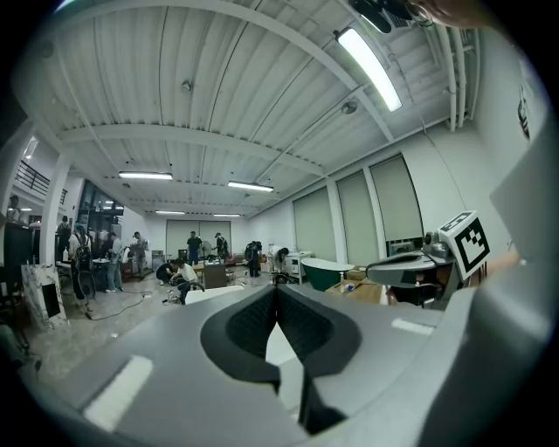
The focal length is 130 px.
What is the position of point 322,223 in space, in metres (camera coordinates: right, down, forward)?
(1.367, 0.077, 3.668)

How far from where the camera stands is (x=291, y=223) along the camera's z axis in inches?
181.57

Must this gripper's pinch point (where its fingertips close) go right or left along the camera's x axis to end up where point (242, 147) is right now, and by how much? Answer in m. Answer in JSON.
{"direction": "left", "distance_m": 0.568}

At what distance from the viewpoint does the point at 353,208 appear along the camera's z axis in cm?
294.9

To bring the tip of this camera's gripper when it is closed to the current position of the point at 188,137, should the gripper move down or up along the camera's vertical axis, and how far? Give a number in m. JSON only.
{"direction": "up", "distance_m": 1.298}

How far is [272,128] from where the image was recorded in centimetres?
188.6

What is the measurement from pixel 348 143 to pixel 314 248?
289.0 centimetres

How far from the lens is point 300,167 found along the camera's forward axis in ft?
9.085

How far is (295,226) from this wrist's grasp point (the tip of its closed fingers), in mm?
4494

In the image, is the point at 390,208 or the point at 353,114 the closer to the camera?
the point at 353,114

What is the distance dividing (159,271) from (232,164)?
4.047m

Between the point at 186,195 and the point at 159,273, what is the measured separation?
2782 millimetres

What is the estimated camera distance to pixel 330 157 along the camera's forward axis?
108.17 inches

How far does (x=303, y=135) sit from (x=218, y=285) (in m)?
3.331

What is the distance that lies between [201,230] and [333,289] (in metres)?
5.569

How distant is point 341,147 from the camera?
2395 mm

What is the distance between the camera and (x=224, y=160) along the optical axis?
256.8 centimetres

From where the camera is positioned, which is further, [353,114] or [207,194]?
[207,194]

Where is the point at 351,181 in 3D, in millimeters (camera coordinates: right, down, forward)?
(1920, -991, 2976)

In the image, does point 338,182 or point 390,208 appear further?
point 338,182

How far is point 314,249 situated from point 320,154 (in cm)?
264.1

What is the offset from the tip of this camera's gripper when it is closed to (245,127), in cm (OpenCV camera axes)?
(-47.0, -152.5, 168.3)

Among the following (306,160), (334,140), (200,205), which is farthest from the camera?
(200,205)

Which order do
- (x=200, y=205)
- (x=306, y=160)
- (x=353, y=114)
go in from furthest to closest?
1. (x=200, y=205)
2. (x=306, y=160)
3. (x=353, y=114)

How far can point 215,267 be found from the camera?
8.873 ft

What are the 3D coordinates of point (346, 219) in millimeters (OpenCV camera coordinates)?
(1796, -21, 3094)

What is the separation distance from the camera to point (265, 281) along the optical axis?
3818mm
